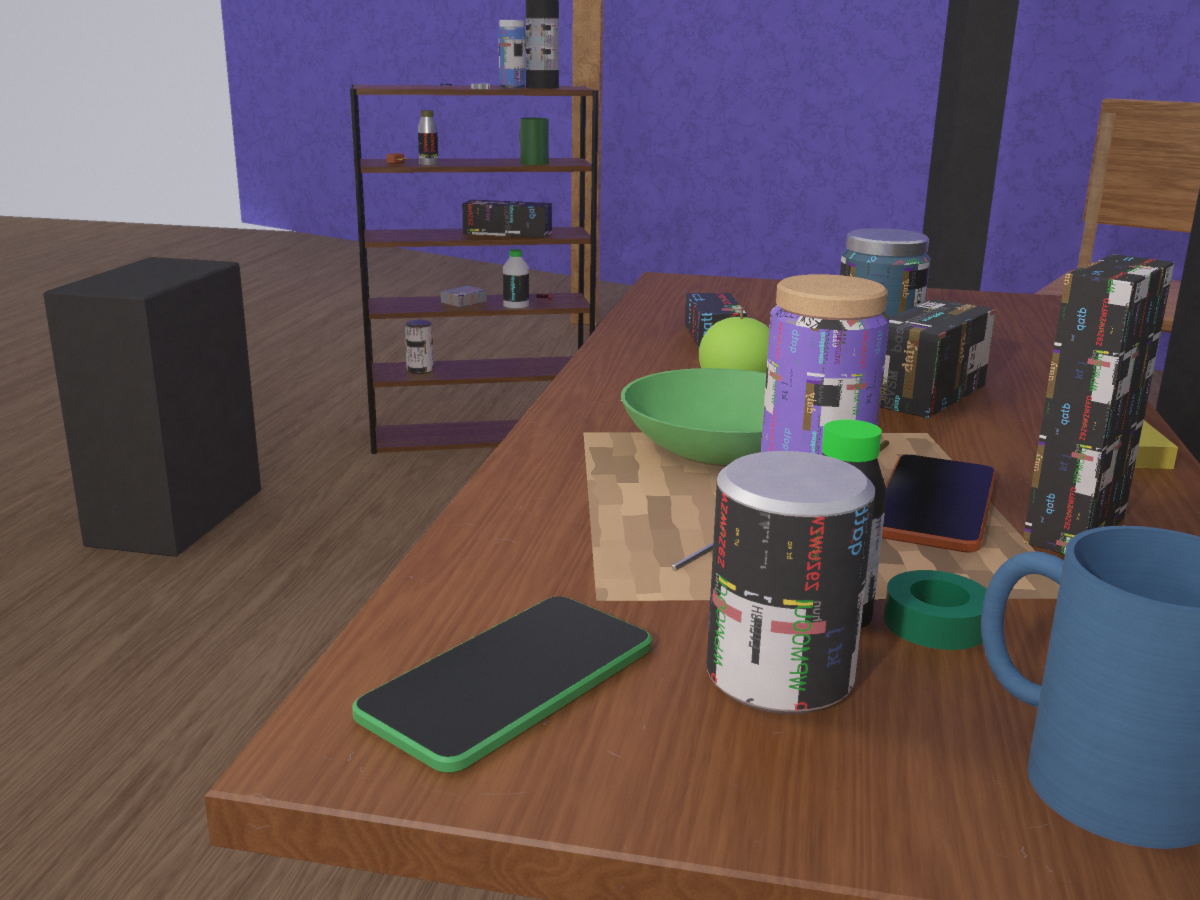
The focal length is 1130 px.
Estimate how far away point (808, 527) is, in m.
0.505
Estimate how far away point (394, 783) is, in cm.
48.9
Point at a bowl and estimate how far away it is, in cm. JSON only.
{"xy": [700, 409], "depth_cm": 93.1}
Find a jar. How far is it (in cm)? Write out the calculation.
Pixel: (823, 358)
Edge pixels: (767, 361), (883, 369)
Apparent span = √((883 - 767)² + (369 - 361)²) = 116 px
Actual span ≈ 7.4 cm
Depth = focal length × actual span / apparent span = 1130 × 7.4 / 116 = 72.1 cm
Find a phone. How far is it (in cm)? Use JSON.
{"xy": [500, 682], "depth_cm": 55.1}
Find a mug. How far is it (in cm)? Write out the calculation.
Pixel: (1114, 682)
Edge pixels: (1090, 529), (1090, 831)
Apparent span = 831 - 529 = 302 px
Actual span ≈ 12.5 cm
Depth = focal length × actual span / apparent span = 1130 × 12.5 / 302 = 46.8 cm
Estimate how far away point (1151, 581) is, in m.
0.496
